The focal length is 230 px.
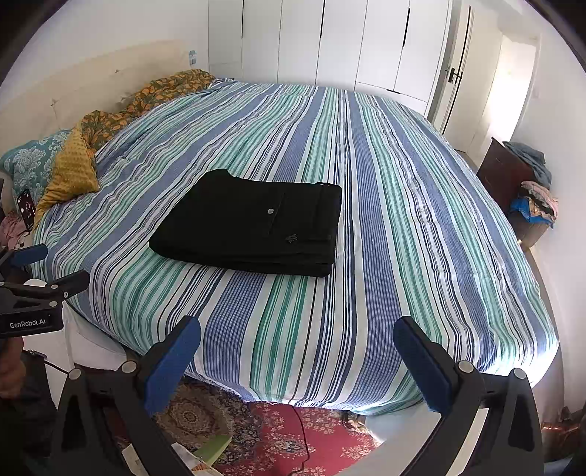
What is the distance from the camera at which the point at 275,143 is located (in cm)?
66.8

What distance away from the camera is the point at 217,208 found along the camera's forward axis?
40.4 cm

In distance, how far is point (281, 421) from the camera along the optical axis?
0.53 metres

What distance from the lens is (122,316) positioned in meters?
0.27

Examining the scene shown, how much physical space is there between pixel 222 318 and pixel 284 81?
8.065 feet

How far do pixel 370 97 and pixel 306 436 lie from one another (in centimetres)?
190.6

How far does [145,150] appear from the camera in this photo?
65.7 cm

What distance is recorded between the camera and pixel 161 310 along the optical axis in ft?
0.91

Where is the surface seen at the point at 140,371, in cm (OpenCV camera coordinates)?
(-5.7, 4.8, 5.9)

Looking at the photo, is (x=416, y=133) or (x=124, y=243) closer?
(x=124, y=243)

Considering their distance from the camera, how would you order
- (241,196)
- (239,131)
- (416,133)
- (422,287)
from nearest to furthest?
(422,287), (241,196), (239,131), (416,133)

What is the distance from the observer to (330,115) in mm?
924

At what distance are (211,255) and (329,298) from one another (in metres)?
0.19

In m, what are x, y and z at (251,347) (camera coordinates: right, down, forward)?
(-0.052, 0.135, 0.256)

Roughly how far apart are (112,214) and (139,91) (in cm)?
99.9

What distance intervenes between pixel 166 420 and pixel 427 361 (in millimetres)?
824

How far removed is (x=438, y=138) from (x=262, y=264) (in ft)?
3.69

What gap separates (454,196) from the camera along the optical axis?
546 mm

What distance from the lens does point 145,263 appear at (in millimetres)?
339

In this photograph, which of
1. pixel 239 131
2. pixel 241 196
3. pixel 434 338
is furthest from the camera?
pixel 239 131

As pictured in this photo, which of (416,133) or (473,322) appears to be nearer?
(473,322)

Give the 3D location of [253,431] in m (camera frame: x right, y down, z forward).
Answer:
(-0.126, 0.587, 0.503)

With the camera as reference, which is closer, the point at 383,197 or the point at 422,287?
the point at 422,287
